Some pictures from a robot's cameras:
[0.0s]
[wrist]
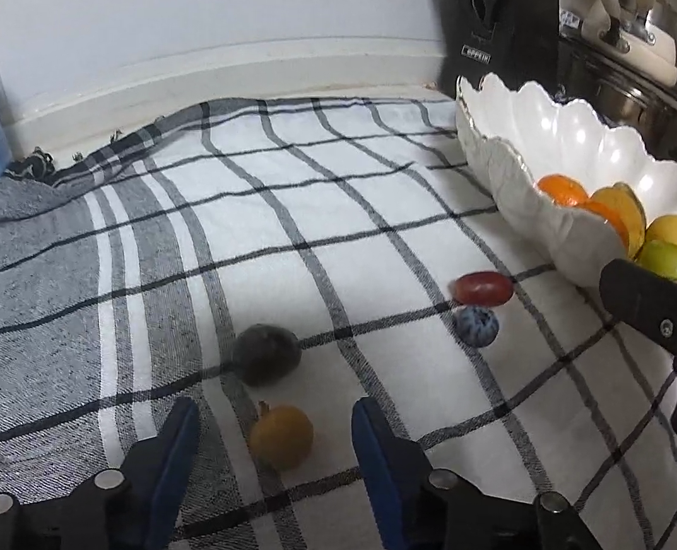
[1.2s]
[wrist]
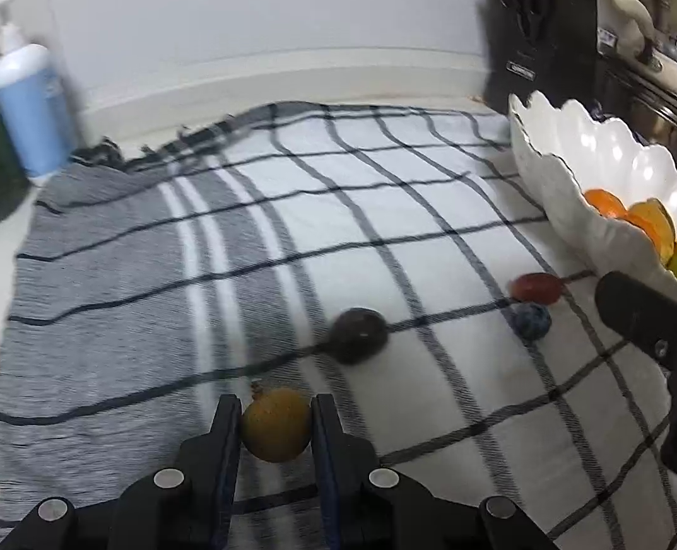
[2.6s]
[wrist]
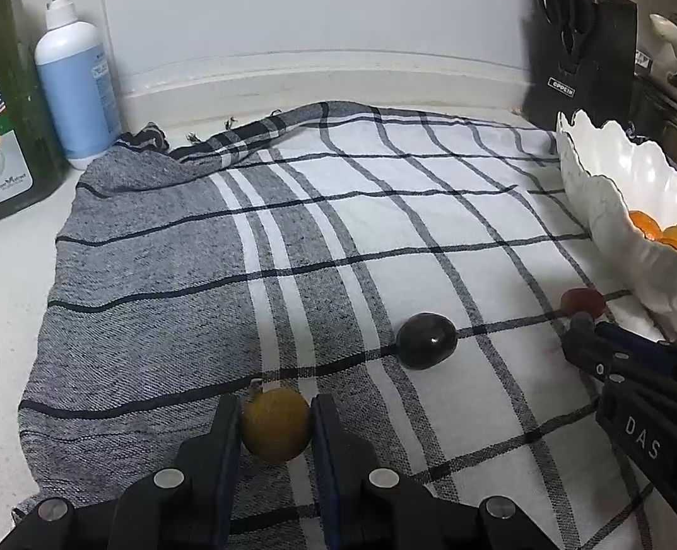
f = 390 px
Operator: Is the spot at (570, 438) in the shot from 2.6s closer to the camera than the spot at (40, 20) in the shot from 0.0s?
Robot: yes
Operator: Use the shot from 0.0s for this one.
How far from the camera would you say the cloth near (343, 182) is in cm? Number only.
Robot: 26.9
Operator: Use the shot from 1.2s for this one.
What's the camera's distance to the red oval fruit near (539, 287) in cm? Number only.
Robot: 20.6
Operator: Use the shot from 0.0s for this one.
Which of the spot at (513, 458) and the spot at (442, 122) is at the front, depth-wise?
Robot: spot at (513, 458)
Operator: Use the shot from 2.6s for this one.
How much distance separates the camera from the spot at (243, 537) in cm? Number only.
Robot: 11.3
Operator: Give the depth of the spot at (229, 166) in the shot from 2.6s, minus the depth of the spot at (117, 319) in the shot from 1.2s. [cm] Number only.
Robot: 11.0
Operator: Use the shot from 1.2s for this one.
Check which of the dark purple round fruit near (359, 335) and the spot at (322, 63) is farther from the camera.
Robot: spot at (322, 63)
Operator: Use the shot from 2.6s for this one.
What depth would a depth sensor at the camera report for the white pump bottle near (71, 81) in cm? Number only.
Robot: 22.6
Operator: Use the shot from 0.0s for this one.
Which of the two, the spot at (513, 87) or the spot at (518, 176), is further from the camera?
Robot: spot at (513, 87)
